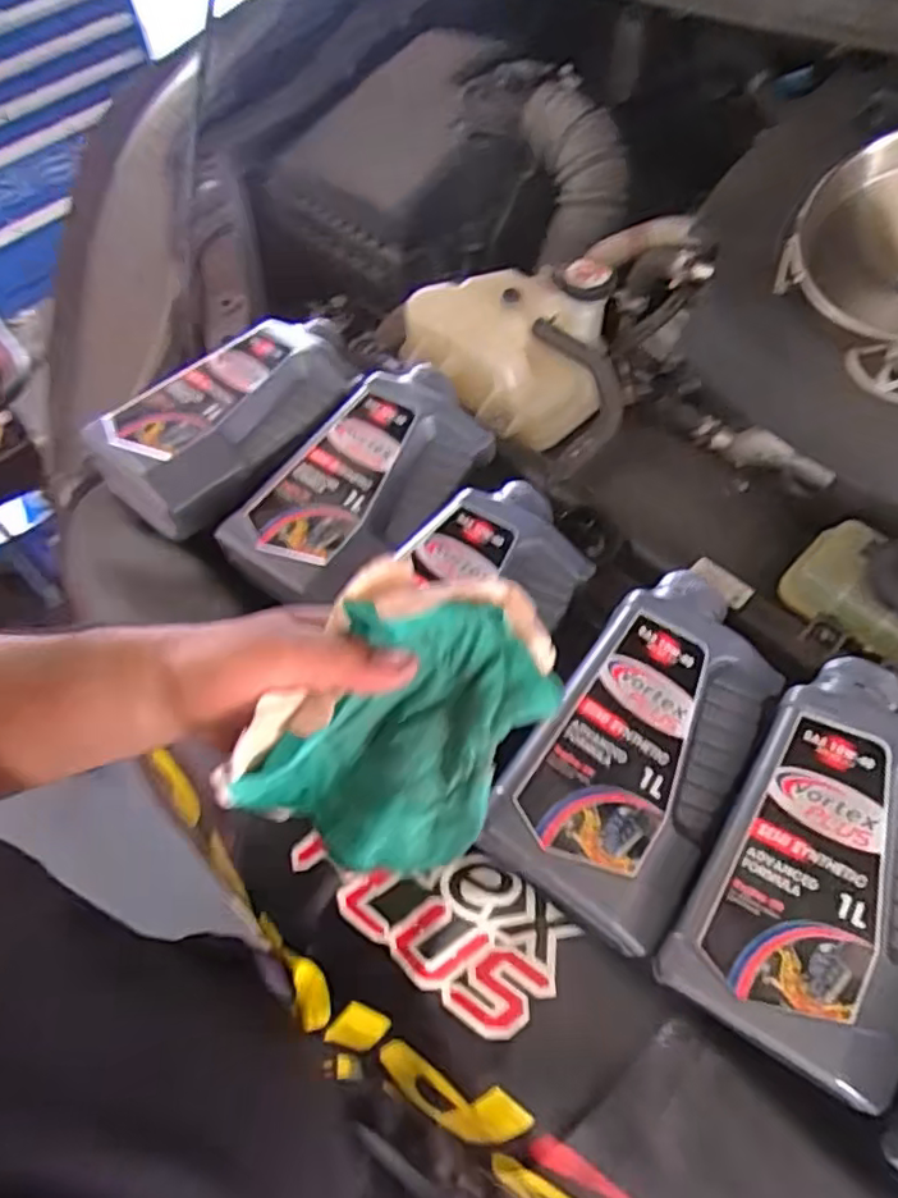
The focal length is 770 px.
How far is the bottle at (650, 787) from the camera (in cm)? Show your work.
Edges: (721, 594), (522, 876)
True size ≈ 21.0 cm
Apparent size = √((721 - 522)² + (876 - 594)²) = 345 px
Depth = focal length × true size / apparent size = 770 × 21.0 / 345 = 46.9 cm
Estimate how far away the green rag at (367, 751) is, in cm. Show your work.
Edges: (511, 581), (336, 866)
True size ≈ 14.6 cm
Apparent size = √((511 - 336)² + (866 - 581)²) = 334 px
Depth = focal length × true size / apparent size = 770 × 14.6 / 334 = 33.7 cm
